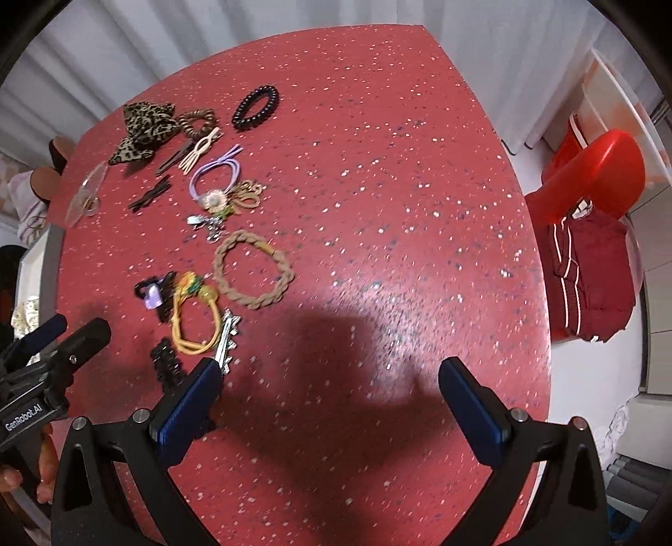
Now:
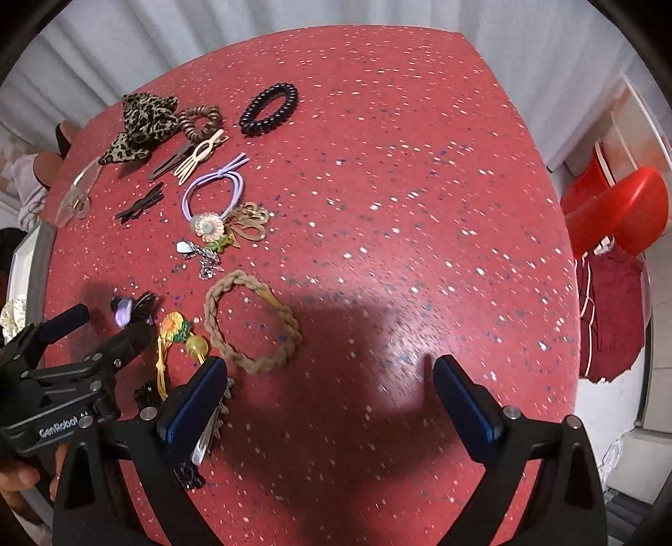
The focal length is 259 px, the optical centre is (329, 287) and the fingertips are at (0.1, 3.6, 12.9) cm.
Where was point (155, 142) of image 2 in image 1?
[157, 143]
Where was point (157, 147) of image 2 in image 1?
[159, 147]
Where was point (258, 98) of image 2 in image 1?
[246, 100]
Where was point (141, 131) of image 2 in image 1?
[146, 134]
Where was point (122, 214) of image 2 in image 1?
[134, 204]
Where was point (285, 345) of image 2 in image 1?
[280, 281]
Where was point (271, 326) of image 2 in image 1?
[268, 269]
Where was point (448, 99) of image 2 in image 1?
[406, 85]
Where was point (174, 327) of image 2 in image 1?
[188, 282]
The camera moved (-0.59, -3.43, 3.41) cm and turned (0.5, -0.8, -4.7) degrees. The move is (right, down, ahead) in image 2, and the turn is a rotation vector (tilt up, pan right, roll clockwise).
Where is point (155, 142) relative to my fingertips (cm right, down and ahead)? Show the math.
In image 1: (157, 143)
Lens distortion: large, but it has little effect on this depth
With the camera's turn undone = (157, 143) rotated by (-0.5, 0.8, 4.7) degrees = (175, 134)
Disparity in x = 175 - 155 = 20 px
Pixels from centre = 175 - 329 = -154 px
Depth = (focal length * move right - pixels from centre * move ahead) / disparity = (259 * (-0.59) - (-154) * 3.41) / 20 = (-152.81 - (-525.14)) / 20 = 372.33 / 20 = 18.6 cm
Right of the camera ≈ -17.6 cm
Down from the camera ≈ -14.7 cm
From the fingertips = (right, down, depth) - fingertips = (-17.6, -14.7, 18.6) - (0.1, 3.6, 12.9) = (-17.7, -18.3, 5.7) cm
Is that point where the fingertips would close? no
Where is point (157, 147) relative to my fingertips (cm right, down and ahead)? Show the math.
In image 1: (159, 147)
Lens distortion: too large to triangulate
Estimated depth ≈ 19.1 cm
Right of the camera ≈ -17.5 cm
Down from the camera ≈ -14.2 cm
From the fingertips = (right, down, depth) - fingertips = (-17.5, -14.2, 19.1) - (0.1, 3.6, 12.9) = (-17.6, -17.8, 6.2) cm
Is that point where the fingertips would close? no
